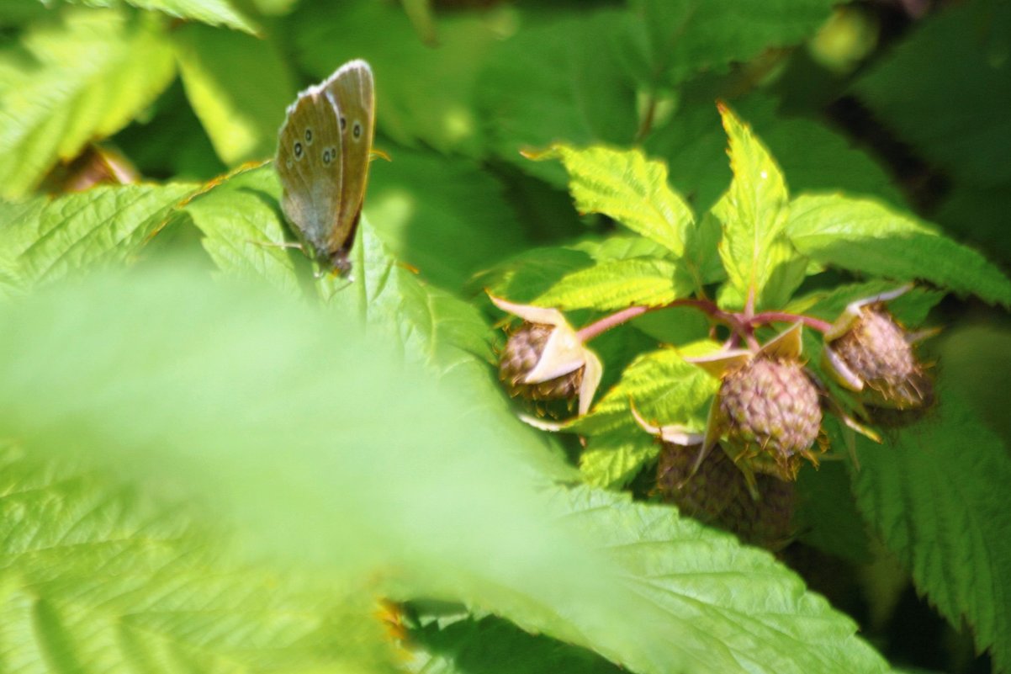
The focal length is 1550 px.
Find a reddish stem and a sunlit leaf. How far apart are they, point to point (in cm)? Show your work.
Reddish stem: pixel (716, 313), depth: about 15.8 cm
Sunlit leaf: pixel (752, 213), depth: about 15.8 cm
Gap across the image: about 1.1 cm
Depth gap = 15.8 - 15.8 = 0.0 cm
Total distance = sqrt(gap across the image^2 + depth gap^2) = sqrt(1.1^2 + 0.0^2) = 1.1 cm
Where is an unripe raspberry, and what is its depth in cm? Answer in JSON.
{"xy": [726, 495], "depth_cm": 15.0}
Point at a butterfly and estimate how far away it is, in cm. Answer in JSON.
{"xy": [329, 163], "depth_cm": 16.4}
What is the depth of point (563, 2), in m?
0.226
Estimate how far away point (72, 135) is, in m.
0.181
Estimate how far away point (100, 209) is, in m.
0.150
